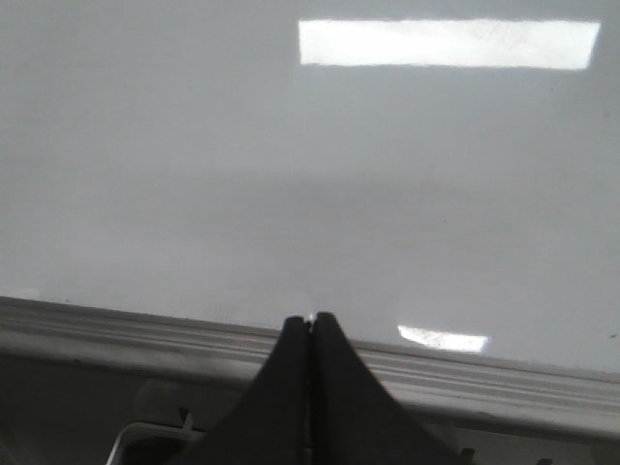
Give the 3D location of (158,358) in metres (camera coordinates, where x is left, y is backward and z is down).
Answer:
(0.069, -0.213, 0.061)

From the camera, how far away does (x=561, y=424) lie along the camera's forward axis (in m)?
0.199

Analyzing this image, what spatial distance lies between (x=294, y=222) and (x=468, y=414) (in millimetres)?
112

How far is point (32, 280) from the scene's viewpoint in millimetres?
219

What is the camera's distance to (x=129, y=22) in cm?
23.7

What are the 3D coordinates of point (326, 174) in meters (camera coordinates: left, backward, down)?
(-0.006, -0.220, -0.022)

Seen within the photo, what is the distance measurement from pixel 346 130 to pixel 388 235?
0.053 m

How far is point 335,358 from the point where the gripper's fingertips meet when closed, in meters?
0.027

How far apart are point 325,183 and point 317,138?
0.022 m

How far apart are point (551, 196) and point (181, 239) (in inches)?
6.60

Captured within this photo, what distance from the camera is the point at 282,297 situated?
0.214 meters

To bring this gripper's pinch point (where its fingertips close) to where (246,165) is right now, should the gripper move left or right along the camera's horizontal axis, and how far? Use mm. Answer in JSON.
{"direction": "left", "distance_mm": 33}

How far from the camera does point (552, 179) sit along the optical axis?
0.211m

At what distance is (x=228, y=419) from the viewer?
0.072m

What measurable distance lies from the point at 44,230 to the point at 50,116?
5.6 centimetres

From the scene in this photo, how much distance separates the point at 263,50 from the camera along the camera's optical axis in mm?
232

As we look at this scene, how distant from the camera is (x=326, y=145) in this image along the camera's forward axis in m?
0.222

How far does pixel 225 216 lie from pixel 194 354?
0.064 metres

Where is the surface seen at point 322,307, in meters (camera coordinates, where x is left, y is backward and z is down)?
(-0.004, -0.213, 0.038)

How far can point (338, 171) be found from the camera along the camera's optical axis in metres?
0.220

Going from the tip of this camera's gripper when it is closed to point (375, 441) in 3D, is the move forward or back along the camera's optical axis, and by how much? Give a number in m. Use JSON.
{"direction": "back", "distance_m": 0.051}

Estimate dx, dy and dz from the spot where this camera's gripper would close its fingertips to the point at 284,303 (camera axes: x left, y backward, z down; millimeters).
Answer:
(14, -97, 5)
